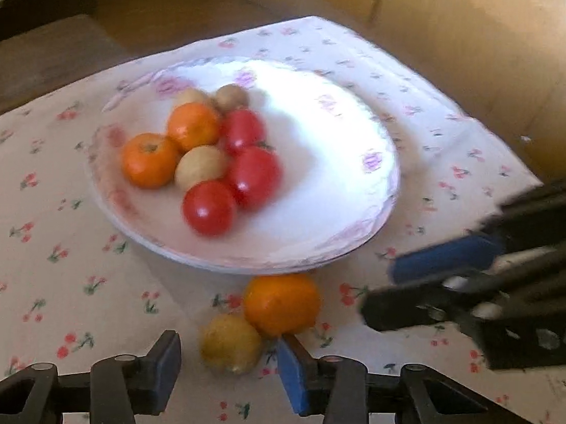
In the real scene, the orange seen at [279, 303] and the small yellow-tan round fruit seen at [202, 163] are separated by 8.7 centimeters, point to point.
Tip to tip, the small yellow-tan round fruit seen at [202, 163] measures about 3.0 centimeters.
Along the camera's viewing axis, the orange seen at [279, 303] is 16.1 centimeters out.
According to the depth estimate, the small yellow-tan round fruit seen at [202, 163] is 20.0 centimeters from the camera.
